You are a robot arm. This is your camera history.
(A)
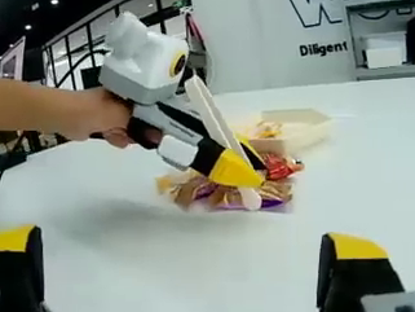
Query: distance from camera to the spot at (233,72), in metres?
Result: 2.72 metres
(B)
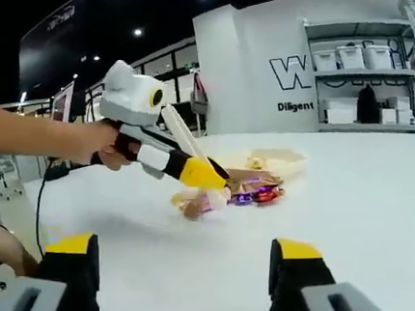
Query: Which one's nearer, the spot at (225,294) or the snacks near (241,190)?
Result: The spot at (225,294)
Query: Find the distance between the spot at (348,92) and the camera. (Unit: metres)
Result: 2.04 metres
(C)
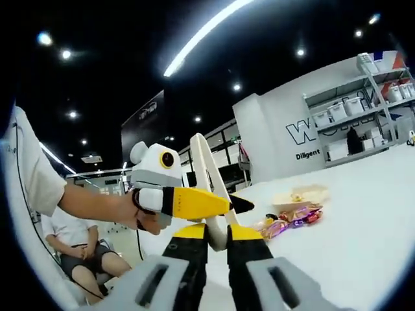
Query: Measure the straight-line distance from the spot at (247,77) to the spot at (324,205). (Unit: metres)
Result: 2.98 metres
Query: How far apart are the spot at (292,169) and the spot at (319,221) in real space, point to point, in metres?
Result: 2.62 metres
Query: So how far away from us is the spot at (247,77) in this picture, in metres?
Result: 2.48 metres
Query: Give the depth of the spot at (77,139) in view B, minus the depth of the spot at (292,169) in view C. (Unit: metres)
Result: -2.24 metres
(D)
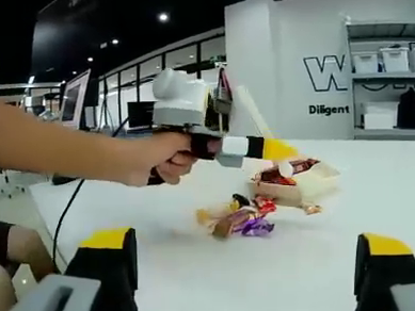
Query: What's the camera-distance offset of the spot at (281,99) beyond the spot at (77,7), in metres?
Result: 2.04 metres
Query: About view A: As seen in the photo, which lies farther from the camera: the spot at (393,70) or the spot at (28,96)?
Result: The spot at (393,70)
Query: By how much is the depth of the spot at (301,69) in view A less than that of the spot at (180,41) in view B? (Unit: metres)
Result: 1.04 metres
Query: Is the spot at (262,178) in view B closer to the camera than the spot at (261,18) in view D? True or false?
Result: True
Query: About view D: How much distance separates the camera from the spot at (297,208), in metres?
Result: 0.34 metres
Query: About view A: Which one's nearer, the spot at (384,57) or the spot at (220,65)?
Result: The spot at (384,57)
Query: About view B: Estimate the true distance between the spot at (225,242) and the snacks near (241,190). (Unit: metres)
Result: 0.11 metres
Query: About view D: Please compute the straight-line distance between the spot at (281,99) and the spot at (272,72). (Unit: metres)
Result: 0.38 metres
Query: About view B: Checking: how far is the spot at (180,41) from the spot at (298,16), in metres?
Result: 2.41 metres
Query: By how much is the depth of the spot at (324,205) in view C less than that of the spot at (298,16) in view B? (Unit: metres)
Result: 1.82 metres
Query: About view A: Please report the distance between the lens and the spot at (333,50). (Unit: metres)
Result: 2.35 metres
